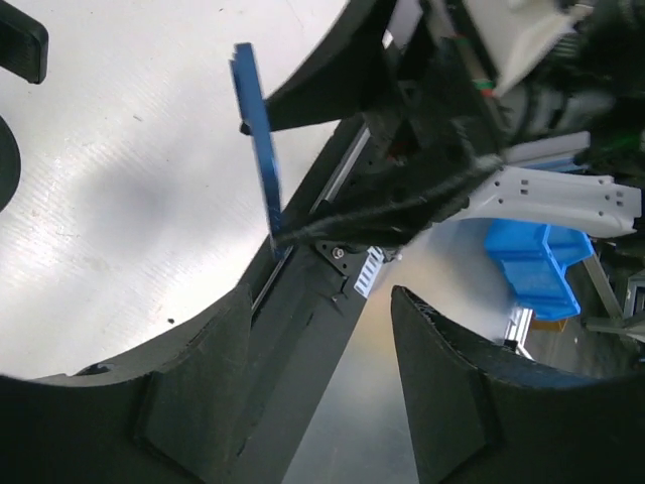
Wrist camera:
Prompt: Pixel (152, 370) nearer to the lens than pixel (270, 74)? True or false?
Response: True.

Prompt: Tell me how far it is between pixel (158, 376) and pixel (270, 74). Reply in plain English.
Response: The distance of pixel (158, 376) from pixel (270, 74) is about 0.432m.

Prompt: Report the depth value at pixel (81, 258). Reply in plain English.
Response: The estimated depth of pixel (81, 258) from the camera is 0.315m.

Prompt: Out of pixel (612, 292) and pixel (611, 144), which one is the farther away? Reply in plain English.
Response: Between pixel (612, 292) and pixel (611, 144), the object deeper in the scene is pixel (612, 292).

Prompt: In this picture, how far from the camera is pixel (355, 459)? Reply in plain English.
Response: In camera coordinates, pixel (355, 459) has a depth of 0.499m.

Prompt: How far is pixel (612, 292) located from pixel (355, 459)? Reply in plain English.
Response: Pixel (612, 292) and pixel (355, 459) sit about 3.646m from each other.

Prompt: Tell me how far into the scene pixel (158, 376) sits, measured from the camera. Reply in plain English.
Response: The camera depth at pixel (158, 376) is 0.068m.

